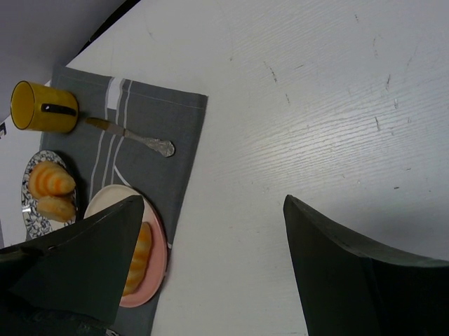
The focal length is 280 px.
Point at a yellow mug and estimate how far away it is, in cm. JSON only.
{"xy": [41, 108], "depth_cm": 47.9}
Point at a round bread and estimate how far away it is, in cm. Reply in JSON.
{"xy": [58, 209], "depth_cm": 49.7}
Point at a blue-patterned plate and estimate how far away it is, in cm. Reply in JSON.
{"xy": [38, 225], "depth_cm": 60.5}
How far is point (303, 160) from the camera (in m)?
0.326
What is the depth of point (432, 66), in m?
0.263
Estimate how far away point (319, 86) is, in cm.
31.6
